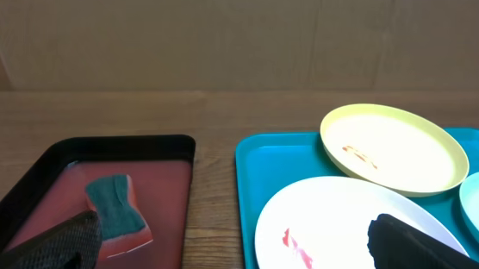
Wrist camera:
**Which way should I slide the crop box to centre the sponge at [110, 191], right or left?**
Left.

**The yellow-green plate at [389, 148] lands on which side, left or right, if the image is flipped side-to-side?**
Left.

